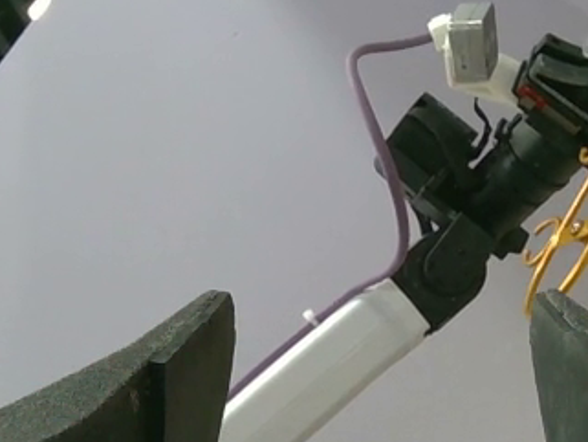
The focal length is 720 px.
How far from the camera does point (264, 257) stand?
88.7cm

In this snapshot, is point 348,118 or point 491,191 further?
point 348,118

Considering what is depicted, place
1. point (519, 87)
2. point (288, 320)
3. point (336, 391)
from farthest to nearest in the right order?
point (288, 320) > point (336, 391) > point (519, 87)

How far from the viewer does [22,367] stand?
0.873 m

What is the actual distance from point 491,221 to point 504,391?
0.392 metres

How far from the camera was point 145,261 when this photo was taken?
892 mm

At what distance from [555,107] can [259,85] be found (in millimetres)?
529

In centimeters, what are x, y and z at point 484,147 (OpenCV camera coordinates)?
(14.1, -5.4, 51.9)

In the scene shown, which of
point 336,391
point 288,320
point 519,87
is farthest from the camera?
point 288,320

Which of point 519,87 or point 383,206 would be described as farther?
point 383,206

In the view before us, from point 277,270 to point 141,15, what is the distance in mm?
369

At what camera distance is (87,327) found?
0.879 m

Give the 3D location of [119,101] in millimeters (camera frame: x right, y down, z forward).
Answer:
(-213, -148, 928)

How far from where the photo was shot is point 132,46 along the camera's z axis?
3.080 ft

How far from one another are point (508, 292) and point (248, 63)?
435mm

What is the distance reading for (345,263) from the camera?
2.894 feet

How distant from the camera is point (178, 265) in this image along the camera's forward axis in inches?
35.01

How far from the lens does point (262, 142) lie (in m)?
0.913

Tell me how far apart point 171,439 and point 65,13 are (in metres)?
0.928

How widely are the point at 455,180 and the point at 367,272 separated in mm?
378

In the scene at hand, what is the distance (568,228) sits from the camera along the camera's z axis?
0.371 meters

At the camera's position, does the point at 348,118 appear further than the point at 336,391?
Yes

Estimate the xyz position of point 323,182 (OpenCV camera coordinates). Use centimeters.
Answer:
(3.8, -4.8, 90.1)
